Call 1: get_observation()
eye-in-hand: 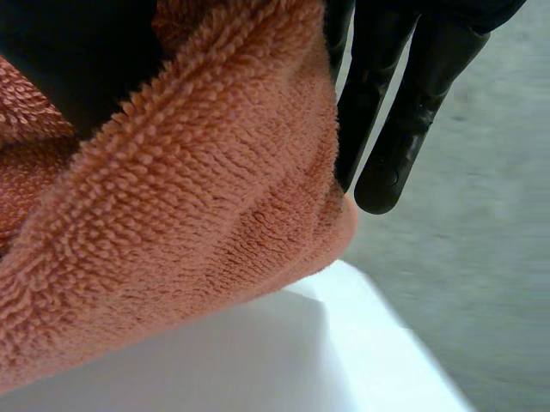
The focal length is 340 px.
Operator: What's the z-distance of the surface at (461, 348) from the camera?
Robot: 0.542 meters.
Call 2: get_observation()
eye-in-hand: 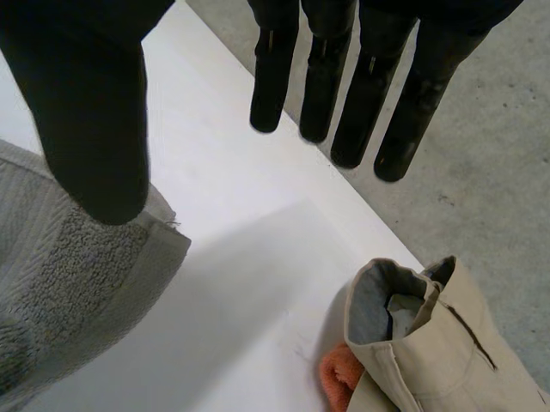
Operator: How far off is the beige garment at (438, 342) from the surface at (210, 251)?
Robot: 0.197 meters.
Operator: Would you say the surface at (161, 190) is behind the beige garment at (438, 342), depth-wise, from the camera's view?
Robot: Yep.
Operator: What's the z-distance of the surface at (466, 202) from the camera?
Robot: 0.555 meters.
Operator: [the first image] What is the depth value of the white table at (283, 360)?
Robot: 0.206 meters.
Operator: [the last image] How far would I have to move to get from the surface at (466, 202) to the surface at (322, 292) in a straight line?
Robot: 0.333 meters.
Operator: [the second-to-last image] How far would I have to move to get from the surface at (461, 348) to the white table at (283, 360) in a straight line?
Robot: 0.471 meters.
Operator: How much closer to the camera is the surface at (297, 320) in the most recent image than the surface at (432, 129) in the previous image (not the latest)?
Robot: 0.140 meters.
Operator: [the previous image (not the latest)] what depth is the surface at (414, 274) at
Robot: 0.510 meters.
